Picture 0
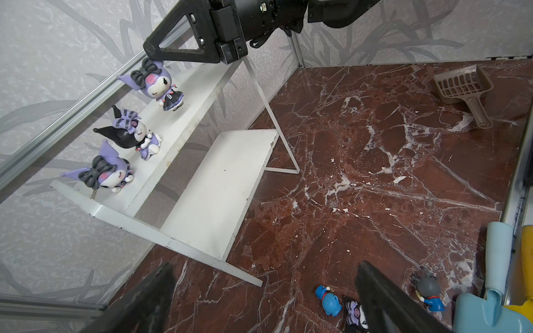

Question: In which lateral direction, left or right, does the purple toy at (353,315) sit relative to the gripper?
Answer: right

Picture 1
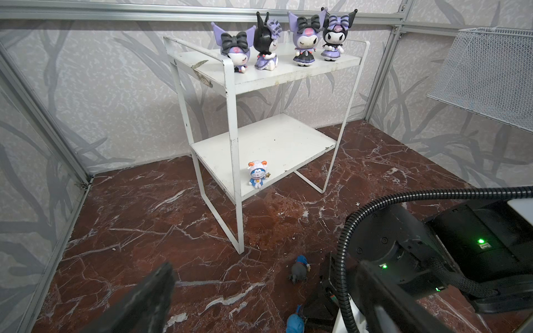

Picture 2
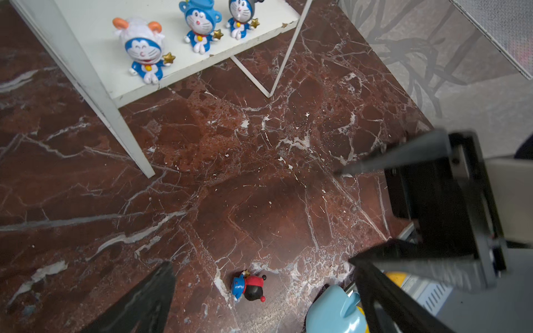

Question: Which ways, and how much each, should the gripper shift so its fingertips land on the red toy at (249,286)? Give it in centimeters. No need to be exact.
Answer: 2 centimetres left, 17 centimetres down, 10 centimetres forward

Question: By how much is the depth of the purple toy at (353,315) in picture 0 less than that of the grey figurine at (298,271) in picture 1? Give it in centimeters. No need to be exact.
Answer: 6 centimetres

